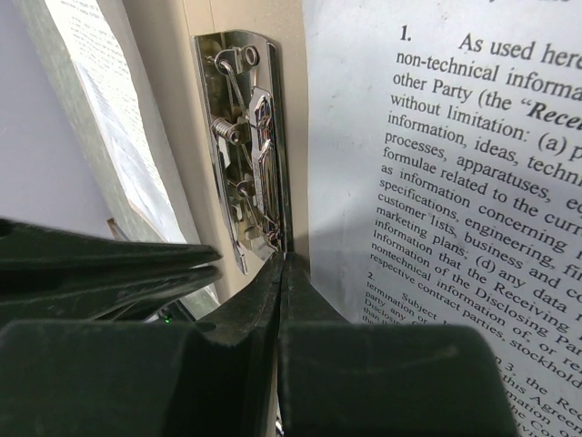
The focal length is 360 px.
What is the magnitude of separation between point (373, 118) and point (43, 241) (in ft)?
0.381

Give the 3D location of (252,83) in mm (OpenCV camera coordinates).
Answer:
(-15, -43, 115)

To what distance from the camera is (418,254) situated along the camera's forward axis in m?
0.095

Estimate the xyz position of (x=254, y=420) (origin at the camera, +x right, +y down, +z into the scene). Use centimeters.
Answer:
(-0.9, 3.9, 6.9)

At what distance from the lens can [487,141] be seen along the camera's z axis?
0.068 meters

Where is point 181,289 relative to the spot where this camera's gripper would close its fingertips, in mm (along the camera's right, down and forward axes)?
(-47, 15, 12)

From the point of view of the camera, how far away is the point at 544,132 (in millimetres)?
60

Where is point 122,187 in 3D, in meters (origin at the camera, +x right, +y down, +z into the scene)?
(-0.204, -0.034, 0.412)

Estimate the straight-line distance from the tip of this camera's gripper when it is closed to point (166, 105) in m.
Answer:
0.105

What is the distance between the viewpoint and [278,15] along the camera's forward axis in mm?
96

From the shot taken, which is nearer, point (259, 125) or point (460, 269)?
point (460, 269)

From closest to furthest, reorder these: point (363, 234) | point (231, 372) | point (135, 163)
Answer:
point (231, 372) → point (363, 234) → point (135, 163)

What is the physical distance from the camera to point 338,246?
12.0 cm

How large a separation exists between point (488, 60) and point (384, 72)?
0.023 m

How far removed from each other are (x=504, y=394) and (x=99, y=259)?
0.135m

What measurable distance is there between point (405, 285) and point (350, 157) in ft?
0.133

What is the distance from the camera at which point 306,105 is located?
0.102 metres

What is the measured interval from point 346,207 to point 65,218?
64.6 cm

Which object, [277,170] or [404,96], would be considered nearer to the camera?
[404,96]

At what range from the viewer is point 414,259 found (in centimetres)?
9.7

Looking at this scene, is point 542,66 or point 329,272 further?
point 329,272

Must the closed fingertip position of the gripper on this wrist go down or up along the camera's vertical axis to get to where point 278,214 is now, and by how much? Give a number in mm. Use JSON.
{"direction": "up", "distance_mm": 19}

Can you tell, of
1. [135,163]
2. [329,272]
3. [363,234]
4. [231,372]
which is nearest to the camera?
[231,372]

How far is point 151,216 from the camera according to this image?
1.109 ft

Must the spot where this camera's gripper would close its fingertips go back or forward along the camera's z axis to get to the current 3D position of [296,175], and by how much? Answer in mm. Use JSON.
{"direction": "back", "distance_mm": 27}

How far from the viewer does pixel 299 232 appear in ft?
0.446
